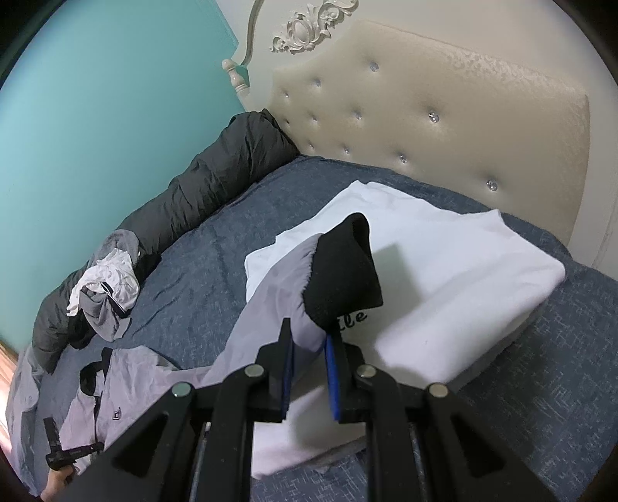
what is distance of the padded cream headboard at (x=425, y=116) to the camera
Answer in m. Roughly is fine. Use a full sentence.
Answer: From the viewpoint of this photo, the padded cream headboard at (x=425, y=116) is 0.28 m away.
Would the dark puffer coat at (x=216, y=174) be farther from the viewpoint than the folded white garment at (x=444, y=270)?
Answer: Yep.
Which is nearer to us in this shot, pixel (x=249, y=390) or the blue sheet at (x=216, y=240)? Use a full sentence.
Answer: Looking at pixel (x=249, y=390) and the blue sheet at (x=216, y=240), the camera sits closer to pixel (x=249, y=390).
